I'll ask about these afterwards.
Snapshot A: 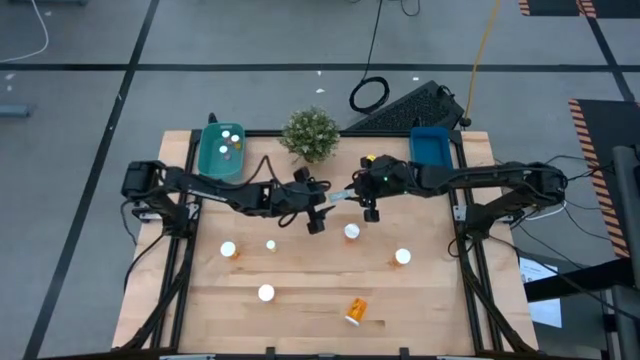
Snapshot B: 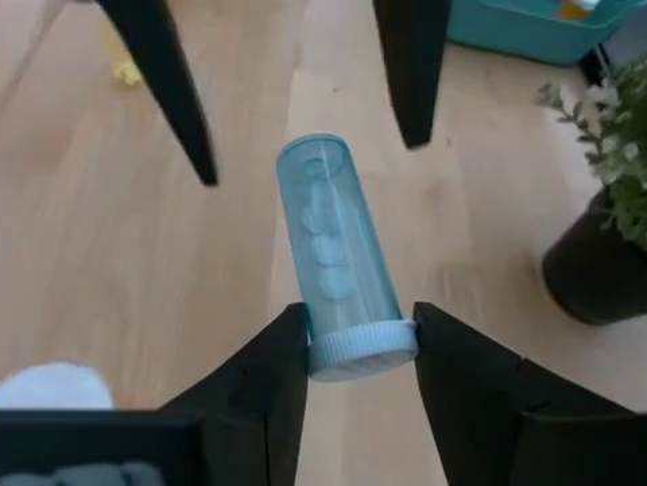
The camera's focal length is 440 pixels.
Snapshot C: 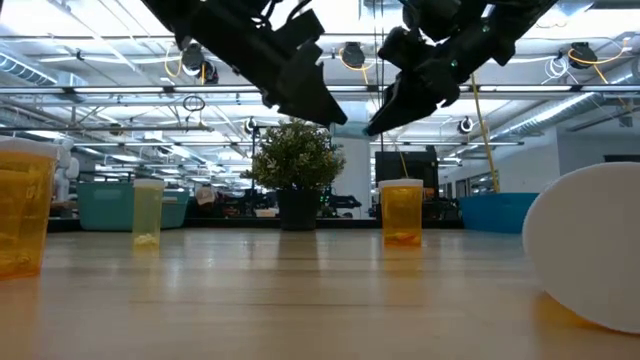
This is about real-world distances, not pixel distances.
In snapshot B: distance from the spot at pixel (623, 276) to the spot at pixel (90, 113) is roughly 0.348 m
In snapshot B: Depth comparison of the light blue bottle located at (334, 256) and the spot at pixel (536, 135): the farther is the spot at pixel (536, 135).
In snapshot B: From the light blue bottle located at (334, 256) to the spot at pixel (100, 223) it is 0.203 m.
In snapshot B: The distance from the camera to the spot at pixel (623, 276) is 0.247 m.
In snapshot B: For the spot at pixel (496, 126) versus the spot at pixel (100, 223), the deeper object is the spot at pixel (496, 126).
